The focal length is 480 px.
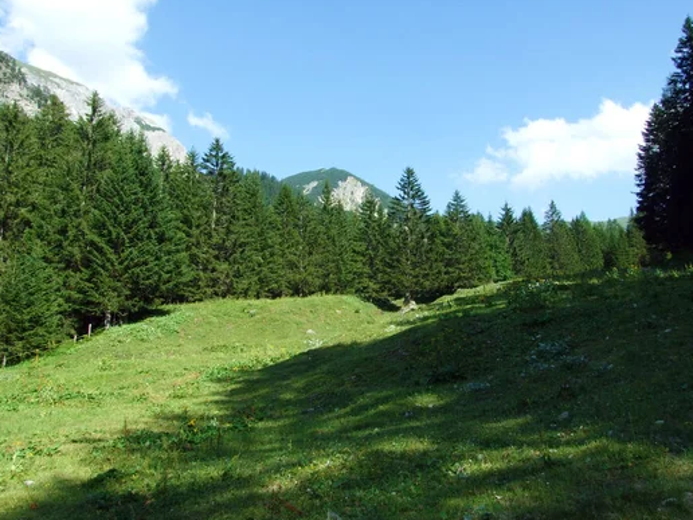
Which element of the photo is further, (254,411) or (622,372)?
(254,411)

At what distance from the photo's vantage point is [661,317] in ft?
47.6

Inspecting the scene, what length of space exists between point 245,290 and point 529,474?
59.0 m

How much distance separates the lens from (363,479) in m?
8.61

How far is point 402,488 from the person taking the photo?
25.4ft

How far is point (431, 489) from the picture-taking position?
750cm

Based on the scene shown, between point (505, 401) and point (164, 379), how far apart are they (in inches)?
704

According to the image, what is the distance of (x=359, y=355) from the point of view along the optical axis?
21378mm

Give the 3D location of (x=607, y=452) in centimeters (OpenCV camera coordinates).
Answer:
(404, 297, 751)

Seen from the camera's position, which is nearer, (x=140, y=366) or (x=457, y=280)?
(x=140, y=366)

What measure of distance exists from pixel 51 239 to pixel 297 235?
3744 cm

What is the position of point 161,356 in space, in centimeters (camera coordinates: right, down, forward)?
(-1237, 646, 3258)

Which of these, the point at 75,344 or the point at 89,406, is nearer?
the point at 89,406

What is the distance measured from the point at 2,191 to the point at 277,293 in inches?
1442

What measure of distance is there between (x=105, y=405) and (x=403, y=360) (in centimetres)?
1180

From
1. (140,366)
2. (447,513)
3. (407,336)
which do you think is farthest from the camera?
(140,366)

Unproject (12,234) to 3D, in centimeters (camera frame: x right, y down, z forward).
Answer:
(-3408, -263, 4939)

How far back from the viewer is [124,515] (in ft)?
28.5

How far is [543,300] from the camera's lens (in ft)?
66.4

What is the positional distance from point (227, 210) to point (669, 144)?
4801 centimetres

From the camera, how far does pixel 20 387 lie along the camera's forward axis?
2352 centimetres

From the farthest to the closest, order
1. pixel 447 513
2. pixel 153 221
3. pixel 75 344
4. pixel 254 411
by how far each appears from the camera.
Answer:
pixel 153 221
pixel 75 344
pixel 254 411
pixel 447 513

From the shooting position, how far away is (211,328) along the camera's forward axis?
4055cm
